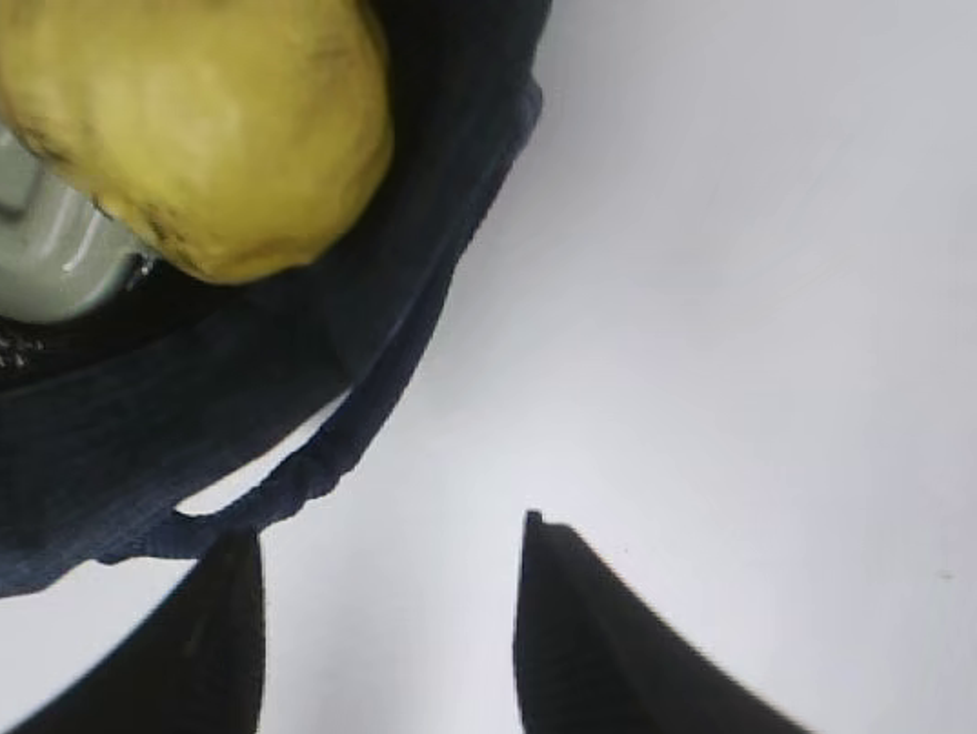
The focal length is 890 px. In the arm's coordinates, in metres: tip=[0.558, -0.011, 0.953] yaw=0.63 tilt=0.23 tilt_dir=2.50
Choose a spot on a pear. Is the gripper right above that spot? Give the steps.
Pear: at (193, 130)
Going straight down, the gripper lands at: (417, 379)
Error right in the picture ~ -0.034 m
Error up in the picture ~ 0.064 m
Picture right, in the arm's axes = (cos(yaw), sin(yaw)) = (cos(0.63), sin(0.63)) = (0.808, 0.589)
Picture up, in the arm's axes = (-sin(yaw), cos(yaw)) = (-0.589, 0.808)
Move = error right * picture right + error up * picture up = -0.034 * (0.808, 0.589) + 0.064 * (-0.589, 0.808) = (-0.065, 0.032) m
Goal = tip + move = (0.558, -0.011) + (-0.065, 0.032) = (0.493, 0.021) m
Distance to move = sqrt((-0.065)**2 + 0.032**2) = 0.072 m
Lined up (within 0.02 m)? 0.072 >= 0.02, so no
